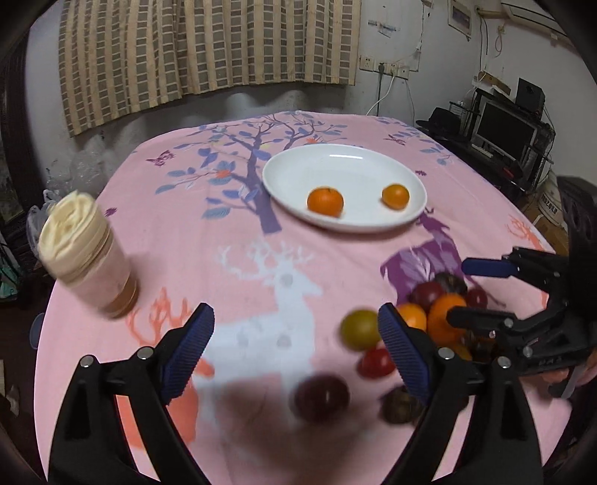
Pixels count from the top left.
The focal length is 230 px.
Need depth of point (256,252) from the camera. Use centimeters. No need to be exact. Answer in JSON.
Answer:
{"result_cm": 26}
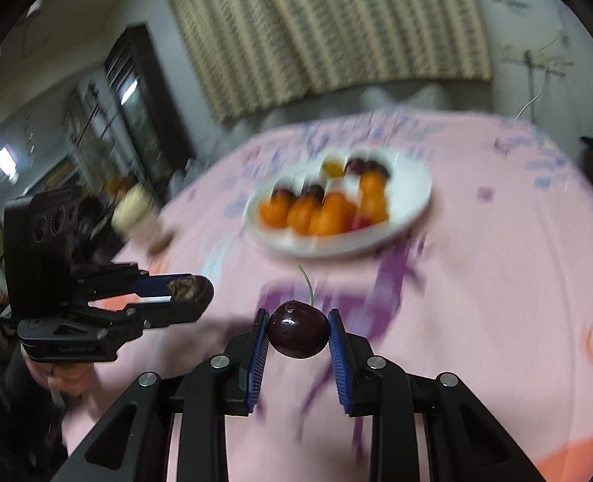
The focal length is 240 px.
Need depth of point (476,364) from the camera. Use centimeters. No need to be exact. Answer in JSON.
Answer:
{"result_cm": 12}
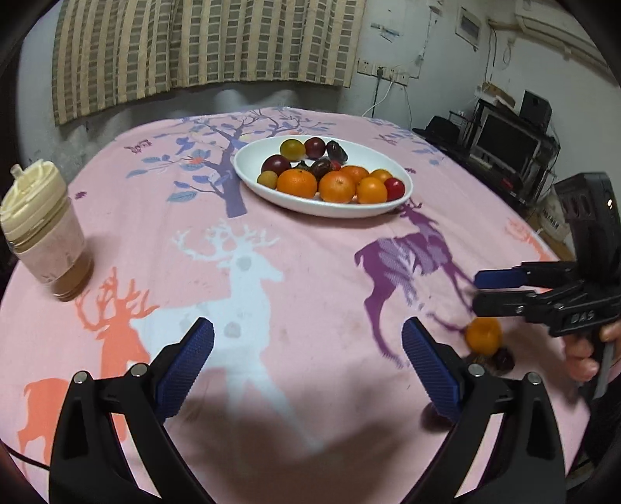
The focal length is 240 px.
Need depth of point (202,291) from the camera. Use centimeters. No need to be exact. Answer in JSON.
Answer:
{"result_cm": 18}
